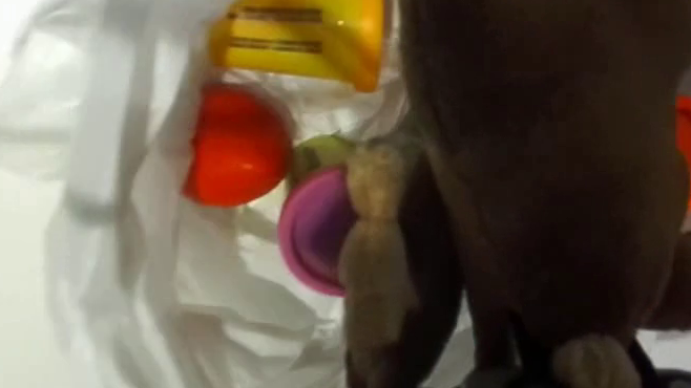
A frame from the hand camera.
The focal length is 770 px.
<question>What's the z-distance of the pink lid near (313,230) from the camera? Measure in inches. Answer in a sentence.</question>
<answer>The scene depth at the pink lid near (313,230) is 10.6 inches.</answer>
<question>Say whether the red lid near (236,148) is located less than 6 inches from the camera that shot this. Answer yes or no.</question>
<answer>no</answer>
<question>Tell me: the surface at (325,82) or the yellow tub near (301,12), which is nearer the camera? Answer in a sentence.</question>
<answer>When the surface at (325,82) and the yellow tub near (301,12) are compared by distance to the camera, the closer is the yellow tub near (301,12).</answer>
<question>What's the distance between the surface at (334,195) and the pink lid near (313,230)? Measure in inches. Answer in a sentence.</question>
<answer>The straight-line distance between the surface at (334,195) and the pink lid near (313,230) is 0.6 inches.</answer>
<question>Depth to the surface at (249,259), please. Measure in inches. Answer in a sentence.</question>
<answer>In camera coordinates, the surface at (249,259) has a depth of 12.0 inches.</answer>
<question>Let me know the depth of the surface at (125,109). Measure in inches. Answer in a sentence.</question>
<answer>The surface at (125,109) has a depth from the camera of 7.6 inches.</answer>
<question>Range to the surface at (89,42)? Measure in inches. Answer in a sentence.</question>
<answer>The surface at (89,42) lies at roughly 8.4 inches from the camera.</answer>
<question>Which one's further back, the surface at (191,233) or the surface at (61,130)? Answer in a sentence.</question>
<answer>Checking the surface at (191,233) against the surface at (61,130), the farther from the camera turns out to be the surface at (191,233).</answer>
